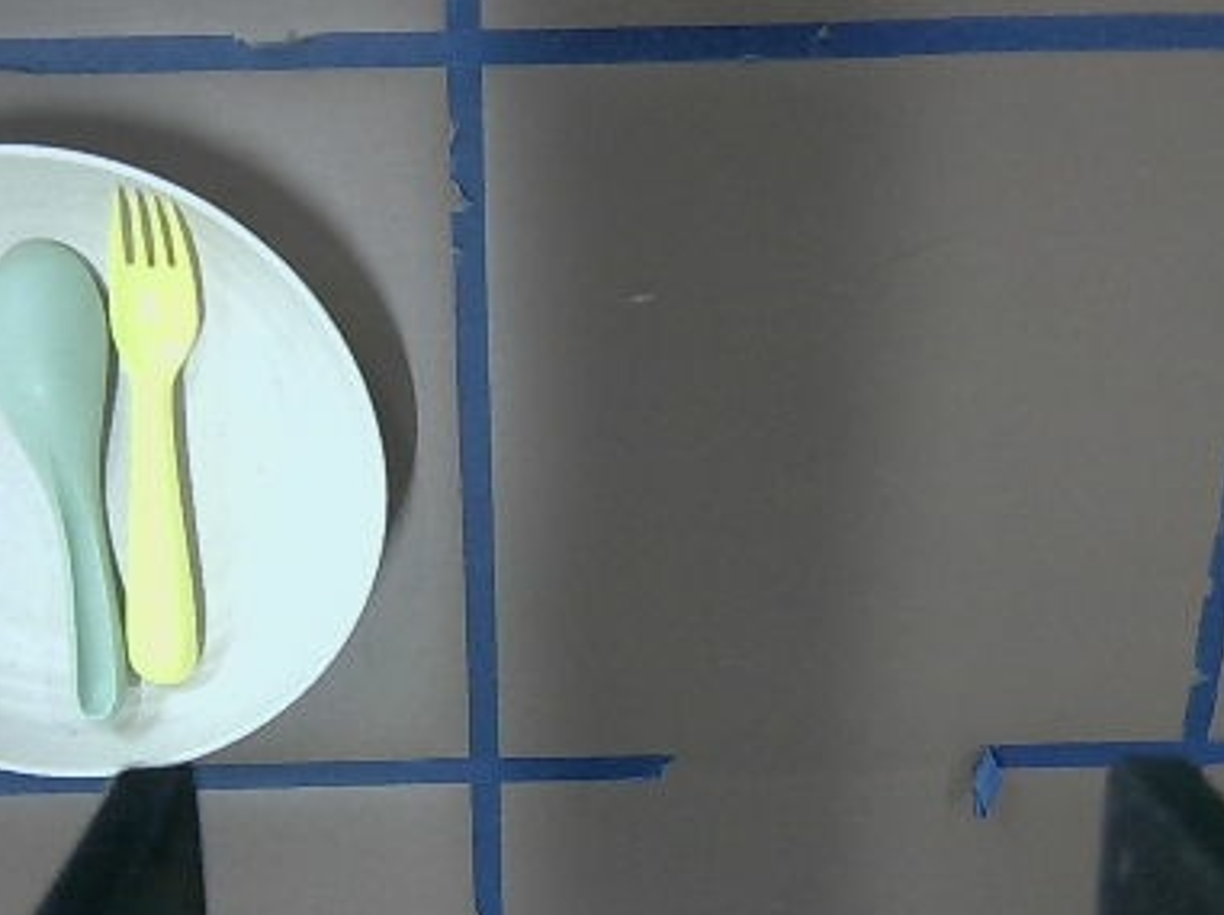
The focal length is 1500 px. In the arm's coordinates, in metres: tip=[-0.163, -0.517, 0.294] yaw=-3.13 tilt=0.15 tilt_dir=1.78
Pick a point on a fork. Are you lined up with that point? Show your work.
Fork: pixel (152, 274)
Spot straight below the gripper: (569, 212)
Gap right in the image ~ -0.119 m
Gap up in the image ~ -0.013 m
Image right, in the arm's axes = (cos(yaw), sin(yaw)) = (cos(-3.13), sin(-3.13)) = (-1.000, -0.012)
Image up, in the arm's axes = (-sin(yaw), cos(yaw)) = (0.012, -1.000)
Move = gap right * image right + gap up * image up = -0.119 * (-1.000, -0.012) + (-0.013) * (0.012, -1.000) = (0.119, 0.014) m
Target = tip + move = (-0.163, -0.517) + (0.119, 0.014) = (-0.044, -0.503) m
Distance to move = sqrt(0.119**2 + 0.014**2) = 0.120 m
Lined up (within 0.02 m)? 0.120 >= 0.02, so no
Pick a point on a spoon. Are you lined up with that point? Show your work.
Spoon: pixel (46, 322)
Spot straight below the gripper: (569, 212)
Gap right in the image ~ -0.152 m
Gap up in the image ~ -0.027 m
Image right, in the arm's axes = (cos(yaw), sin(yaw)) = (cos(-3.13), sin(-3.13)) = (-1.000, -0.012)
Image up, in the arm's axes = (-sin(yaw), cos(yaw)) = (0.012, -1.000)
Move = gap right * image right + gap up * image up = -0.152 * (-1.000, -0.012) + (-0.027) * (0.012, -1.000) = (0.152, 0.029) m
Target = tip + move = (-0.163, -0.517) + (0.152, 0.029) = (-0.011, -0.488) m
Distance to move = sqrt(0.152**2 + 0.029**2) = 0.155 m
Lined up (within 0.02 m)? 0.155 >= 0.02, so no
